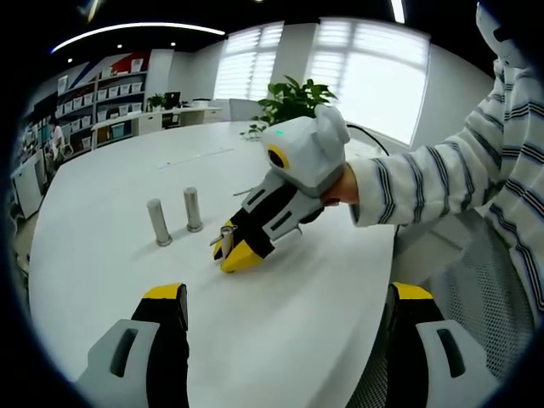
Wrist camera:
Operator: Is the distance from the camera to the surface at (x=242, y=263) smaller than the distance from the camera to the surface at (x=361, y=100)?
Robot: Yes.
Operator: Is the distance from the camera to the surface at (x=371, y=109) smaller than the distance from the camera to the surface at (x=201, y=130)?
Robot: No.
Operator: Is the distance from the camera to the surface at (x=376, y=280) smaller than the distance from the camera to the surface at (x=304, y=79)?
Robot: Yes.
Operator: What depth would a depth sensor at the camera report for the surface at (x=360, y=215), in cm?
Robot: About 20.7 centimetres.
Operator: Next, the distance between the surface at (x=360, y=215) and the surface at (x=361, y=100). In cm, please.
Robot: About 249.5 centimetres.
